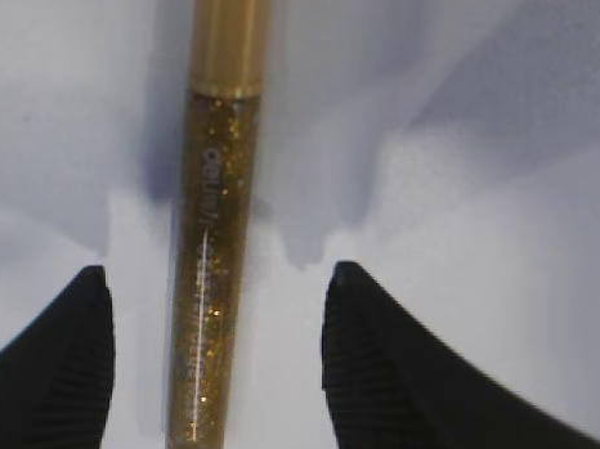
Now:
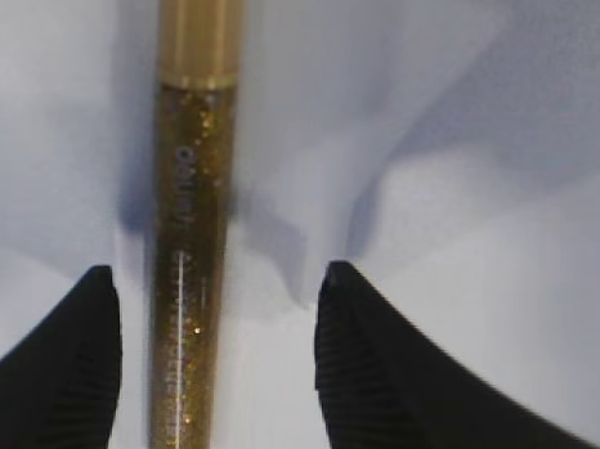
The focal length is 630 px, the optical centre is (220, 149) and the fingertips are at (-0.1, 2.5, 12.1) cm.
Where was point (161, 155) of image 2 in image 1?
[190, 154]
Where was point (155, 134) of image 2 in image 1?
[185, 135]
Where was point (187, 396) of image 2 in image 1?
[206, 381]
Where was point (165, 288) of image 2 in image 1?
[189, 278]
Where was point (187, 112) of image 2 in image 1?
[215, 118]
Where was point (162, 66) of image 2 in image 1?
[194, 76]
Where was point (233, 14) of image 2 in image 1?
[260, 32]
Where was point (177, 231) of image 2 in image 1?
[202, 226]
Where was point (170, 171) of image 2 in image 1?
[198, 170]
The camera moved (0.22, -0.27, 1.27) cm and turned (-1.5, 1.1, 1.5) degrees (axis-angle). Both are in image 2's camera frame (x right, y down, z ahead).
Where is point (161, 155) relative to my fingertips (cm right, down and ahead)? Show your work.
Same point in image 1: (190, 154)
Lens distortion: small
With the camera's turn undone = (190, 154) rotated by (1.5, -1.1, -1.5) degrees = (178, 138)
Disparity in x = 178 - 161 = 17 px
Pixels from centre = 178 - 220 = -42 px
Depth = (focal length * move right - pixels from centre * move ahead) / disparity = (630 * 0.22 - (-42) * 1.27) / 17 = (138.6 - (-53.34)) / 17 = 191.94 / 17 = 11.3 cm
Right of the camera = (x - centre x) * depth / focal length = (161 - 220) * 11.3 / 630 = -1.1 cm
Down from the camera = (y - centre y) * depth / focal length = (155 - 149) * 11.3 / 630 = 0.1 cm
From the fingertips = (right, down, depth) - fingertips = (-1.1, 0.1, 11.3) - (-0.1, 2.5, 12.1) = (-1.0, -2.4, -0.8) cm
If I closed now, would that point be between the fingertips? no
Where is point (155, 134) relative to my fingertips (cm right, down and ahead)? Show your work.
Same point in image 1: (185, 135)
Lens distortion: small
With the camera's turn undone = (185, 135) rotated by (1.5, -1.1, -1.5) degrees = (172, 120)
Disparity in x = 172 - 155 = 17 px
Pixels from centre = 172 - 220 = -48 px
Depth = (focal length * move right - pixels from centre * move ahead) / disparity = (630 * 0.22 - (-48) * 1.27) / 17 = (138.6 - (-60.96)) / 17 = 199.56 / 17 = 11.7 cm
Right of the camera = (x - centre x) * depth / focal length = (155 - 220) * 11.7 / 630 = -1.2 cm
Down from the camera = (y - centre y) * depth / focal length = (134 - 149) * 11.7 / 630 = -0.3 cm
From the fingertips = (right, down, depth) - fingertips = (-1.2, -0.3, 11.7) - (-0.1, 2.5, 12.1) = (-1.1, -2.8, -0.4) cm
If I closed now, would that point be between the fingertips? no
